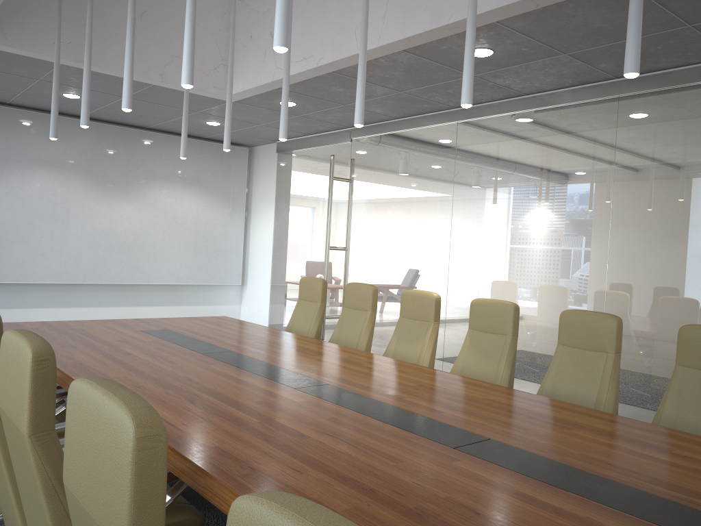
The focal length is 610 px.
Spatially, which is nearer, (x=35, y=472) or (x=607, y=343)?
(x=35, y=472)

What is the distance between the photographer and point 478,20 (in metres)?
4.53

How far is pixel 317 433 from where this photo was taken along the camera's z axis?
2739mm

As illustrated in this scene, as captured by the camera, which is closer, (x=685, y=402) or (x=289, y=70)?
(x=685, y=402)

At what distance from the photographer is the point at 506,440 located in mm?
2788

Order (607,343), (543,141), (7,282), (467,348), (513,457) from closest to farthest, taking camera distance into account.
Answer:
(513,457)
(607,343)
(467,348)
(543,141)
(7,282)

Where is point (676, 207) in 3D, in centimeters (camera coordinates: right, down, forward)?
(289, -49, 538)

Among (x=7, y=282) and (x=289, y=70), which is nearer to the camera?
(x=289, y=70)

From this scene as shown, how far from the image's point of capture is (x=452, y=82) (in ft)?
20.5

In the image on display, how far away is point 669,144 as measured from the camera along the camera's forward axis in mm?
5444

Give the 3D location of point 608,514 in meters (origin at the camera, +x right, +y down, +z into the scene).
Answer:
(0.86, 0.84, 2.03)

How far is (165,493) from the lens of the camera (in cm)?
116

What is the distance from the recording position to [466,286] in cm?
717

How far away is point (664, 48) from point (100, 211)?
25.8ft

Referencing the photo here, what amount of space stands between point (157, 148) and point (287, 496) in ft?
32.3

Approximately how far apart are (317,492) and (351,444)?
0.54 m

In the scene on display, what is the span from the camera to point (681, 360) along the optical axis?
12.0 ft

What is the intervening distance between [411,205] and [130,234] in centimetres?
467

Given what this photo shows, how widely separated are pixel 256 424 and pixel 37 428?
3.89 feet

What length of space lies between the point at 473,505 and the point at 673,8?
3772 mm

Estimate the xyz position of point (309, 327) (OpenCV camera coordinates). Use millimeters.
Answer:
(-430, 683, 6410)

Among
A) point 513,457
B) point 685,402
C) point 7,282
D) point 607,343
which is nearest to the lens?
point 513,457

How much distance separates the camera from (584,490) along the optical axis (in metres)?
2.24
